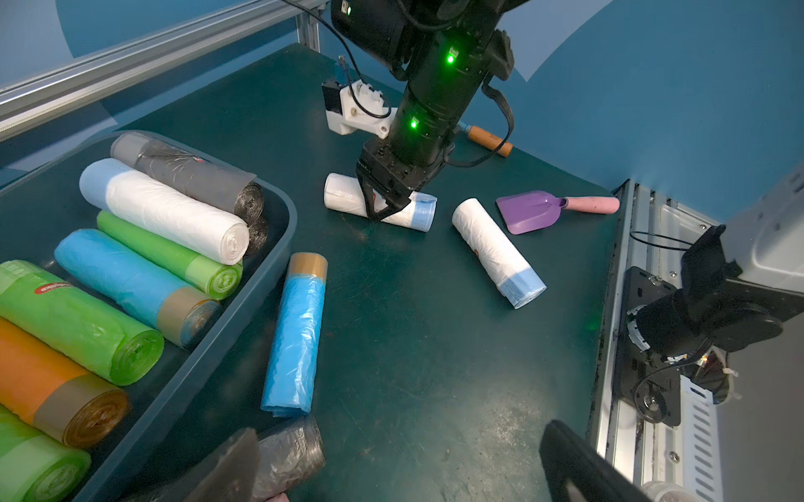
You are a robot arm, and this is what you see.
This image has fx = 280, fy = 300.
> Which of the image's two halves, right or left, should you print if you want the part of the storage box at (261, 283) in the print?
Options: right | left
left
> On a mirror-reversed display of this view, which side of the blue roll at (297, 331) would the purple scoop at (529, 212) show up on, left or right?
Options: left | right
left
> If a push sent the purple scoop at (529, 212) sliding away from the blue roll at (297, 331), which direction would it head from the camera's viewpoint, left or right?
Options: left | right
right
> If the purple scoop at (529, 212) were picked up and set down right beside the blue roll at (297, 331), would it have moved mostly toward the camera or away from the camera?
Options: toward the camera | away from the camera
toward the camera
